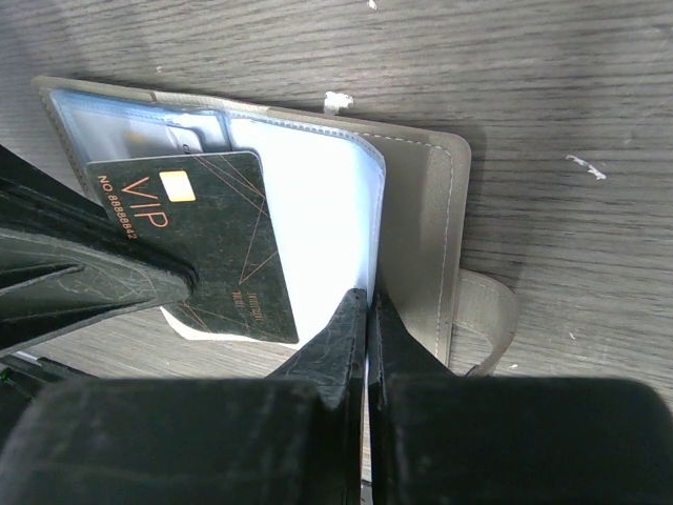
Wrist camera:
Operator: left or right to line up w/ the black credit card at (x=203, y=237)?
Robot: left
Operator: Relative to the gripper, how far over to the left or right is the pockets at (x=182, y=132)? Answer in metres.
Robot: left: 0.059 metres
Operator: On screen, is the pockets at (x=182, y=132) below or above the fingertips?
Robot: above
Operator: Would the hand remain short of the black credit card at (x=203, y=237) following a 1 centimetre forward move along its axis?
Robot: yep
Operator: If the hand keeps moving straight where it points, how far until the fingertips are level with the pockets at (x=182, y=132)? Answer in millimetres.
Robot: 38 millimetres
